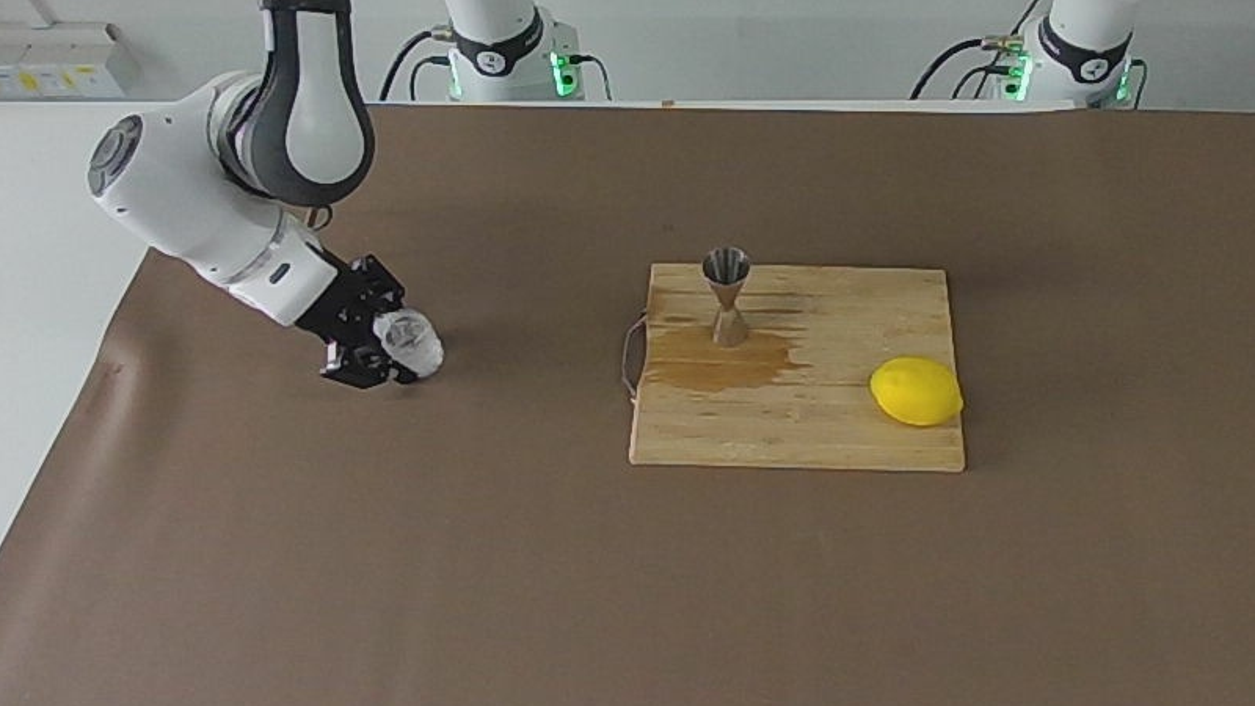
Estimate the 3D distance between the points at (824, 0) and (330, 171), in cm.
127.7
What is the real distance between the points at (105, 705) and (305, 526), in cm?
20.1
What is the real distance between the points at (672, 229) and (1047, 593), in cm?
56.7
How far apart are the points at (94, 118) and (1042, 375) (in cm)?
120.3
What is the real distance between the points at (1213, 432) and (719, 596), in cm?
52.4
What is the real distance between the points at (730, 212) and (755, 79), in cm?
95.4
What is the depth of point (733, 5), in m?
1.88
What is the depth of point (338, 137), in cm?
76.6
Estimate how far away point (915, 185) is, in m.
1.18
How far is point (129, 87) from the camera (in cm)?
193.3
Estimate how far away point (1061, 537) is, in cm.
91.6
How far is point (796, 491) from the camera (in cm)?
93.8
